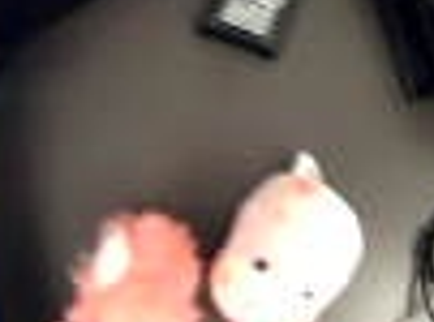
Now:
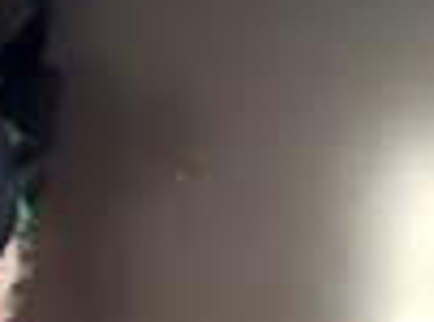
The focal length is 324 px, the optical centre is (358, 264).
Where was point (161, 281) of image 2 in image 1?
out of view
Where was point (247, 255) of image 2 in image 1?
out of view
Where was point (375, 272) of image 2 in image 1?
out of view
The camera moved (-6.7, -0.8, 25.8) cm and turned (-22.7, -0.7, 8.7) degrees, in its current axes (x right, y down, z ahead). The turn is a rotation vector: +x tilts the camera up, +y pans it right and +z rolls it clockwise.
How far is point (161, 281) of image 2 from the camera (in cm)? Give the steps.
Same point in image 1: out of view, so can't triangulate
Estimated depth ≈ 6.1 cm
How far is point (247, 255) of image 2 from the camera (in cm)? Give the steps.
Same point in image 1: out of view, so can't triangulate
Estimated depth ≈ 7.0 cm
